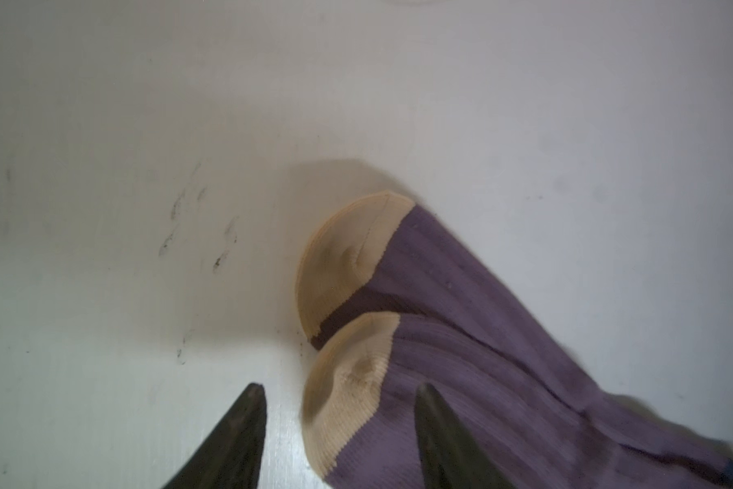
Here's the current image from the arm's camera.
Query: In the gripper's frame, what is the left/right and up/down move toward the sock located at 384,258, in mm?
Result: Right by 22 millimeters, then up by 23 millimeters
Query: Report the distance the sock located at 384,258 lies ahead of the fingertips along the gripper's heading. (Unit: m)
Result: 0.052 meters
